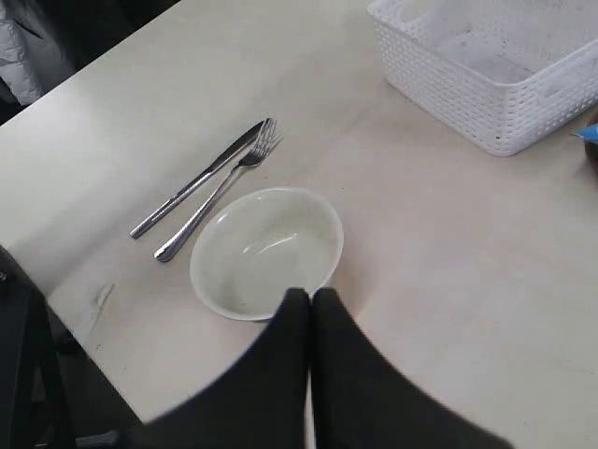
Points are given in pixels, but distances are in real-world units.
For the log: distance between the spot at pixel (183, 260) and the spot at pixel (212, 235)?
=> around 68 mm
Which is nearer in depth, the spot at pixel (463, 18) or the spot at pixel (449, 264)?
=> the spot at pixel (449, 264)
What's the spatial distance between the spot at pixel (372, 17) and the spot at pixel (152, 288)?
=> around 359 mm
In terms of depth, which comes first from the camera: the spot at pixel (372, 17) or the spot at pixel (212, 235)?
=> the spot at pixel (212, 235)
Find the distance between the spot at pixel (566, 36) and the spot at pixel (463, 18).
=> around 137 mm
